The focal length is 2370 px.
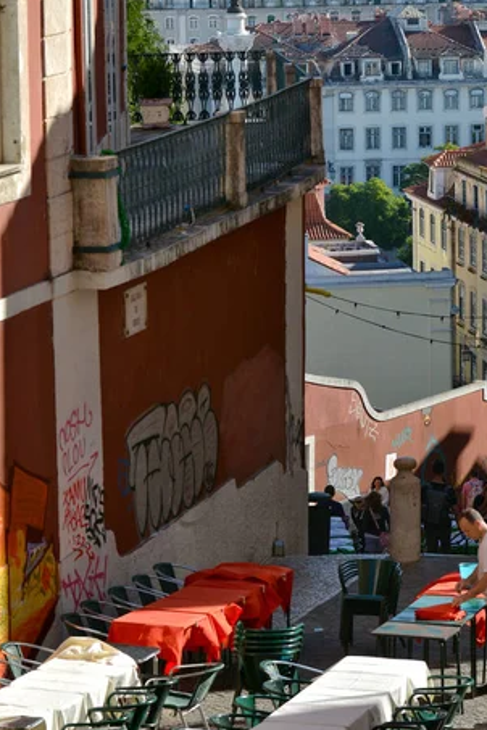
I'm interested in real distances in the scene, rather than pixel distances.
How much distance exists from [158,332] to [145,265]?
4.05 feet

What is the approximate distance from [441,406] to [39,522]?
91.7 feet

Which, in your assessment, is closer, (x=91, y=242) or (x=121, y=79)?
(x=91, y=242)

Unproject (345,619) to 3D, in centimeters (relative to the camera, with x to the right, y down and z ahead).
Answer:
(73, 181, 1683)

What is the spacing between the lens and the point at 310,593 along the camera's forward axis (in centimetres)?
1952

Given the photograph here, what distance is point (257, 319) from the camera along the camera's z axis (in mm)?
20782

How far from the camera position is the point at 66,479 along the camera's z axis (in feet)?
53.4

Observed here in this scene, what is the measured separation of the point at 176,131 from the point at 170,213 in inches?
25.8

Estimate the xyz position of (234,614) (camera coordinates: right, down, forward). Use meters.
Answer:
(-0.06, 1.66, 15.78)

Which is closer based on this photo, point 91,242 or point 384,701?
point 384,701

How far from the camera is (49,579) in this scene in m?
16.0

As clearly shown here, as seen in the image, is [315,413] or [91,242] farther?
[315,413]

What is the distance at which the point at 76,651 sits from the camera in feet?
45.6

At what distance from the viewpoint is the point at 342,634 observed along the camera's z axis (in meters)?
16.8

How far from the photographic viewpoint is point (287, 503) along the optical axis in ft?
72.8

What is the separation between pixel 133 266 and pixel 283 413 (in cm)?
545

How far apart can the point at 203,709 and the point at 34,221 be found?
11.1ft

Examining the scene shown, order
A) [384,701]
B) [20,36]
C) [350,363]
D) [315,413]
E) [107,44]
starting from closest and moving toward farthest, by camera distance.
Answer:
1. [384,701]
2. [20,36]
3. [107,44]
4. [315,413]
5. [350,363]

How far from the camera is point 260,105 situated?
20202mm

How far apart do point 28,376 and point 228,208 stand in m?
4.21

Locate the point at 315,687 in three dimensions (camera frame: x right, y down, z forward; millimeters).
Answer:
(389, 1748, 12863)

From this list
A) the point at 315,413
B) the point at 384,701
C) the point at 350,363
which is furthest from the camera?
the point at 350,363

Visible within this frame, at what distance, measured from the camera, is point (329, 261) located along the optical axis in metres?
56.5
